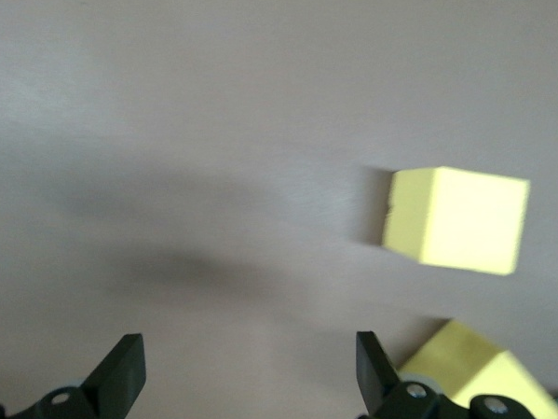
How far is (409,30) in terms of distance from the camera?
0.274m

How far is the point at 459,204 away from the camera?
0.224m

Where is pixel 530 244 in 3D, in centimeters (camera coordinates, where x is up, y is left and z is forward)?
(-2.9, -20.3, 29.1)

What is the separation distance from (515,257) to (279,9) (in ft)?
0.881

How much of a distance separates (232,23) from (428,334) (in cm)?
28.3

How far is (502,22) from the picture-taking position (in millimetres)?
279

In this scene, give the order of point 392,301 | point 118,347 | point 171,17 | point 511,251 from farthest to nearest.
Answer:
1. point 392,301
2. point 171,17
3. point 511,251
4. point 118,347

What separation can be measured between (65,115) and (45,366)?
18.6cm

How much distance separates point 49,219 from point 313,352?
22.1 centimetres

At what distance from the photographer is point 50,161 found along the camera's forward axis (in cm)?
25.7

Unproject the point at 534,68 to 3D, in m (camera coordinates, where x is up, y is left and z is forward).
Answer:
(0.111, -0.202, 0.283)

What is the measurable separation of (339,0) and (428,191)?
15.9cm

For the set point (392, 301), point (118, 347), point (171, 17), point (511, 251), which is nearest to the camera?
point (118, 347)

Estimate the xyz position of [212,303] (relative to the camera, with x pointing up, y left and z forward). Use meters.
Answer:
(-0.071, 0.050, 0.272)

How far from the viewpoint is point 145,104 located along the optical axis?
0.261m

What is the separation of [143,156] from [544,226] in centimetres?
32.0

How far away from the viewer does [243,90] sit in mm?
266

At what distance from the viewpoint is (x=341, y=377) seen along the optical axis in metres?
0.284

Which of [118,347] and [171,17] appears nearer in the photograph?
[118,347]

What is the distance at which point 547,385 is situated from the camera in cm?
29.9

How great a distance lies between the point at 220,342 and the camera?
274 mm

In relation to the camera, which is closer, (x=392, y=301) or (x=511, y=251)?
(x=511, y=251)

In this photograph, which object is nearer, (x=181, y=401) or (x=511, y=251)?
(x=511, y=251)
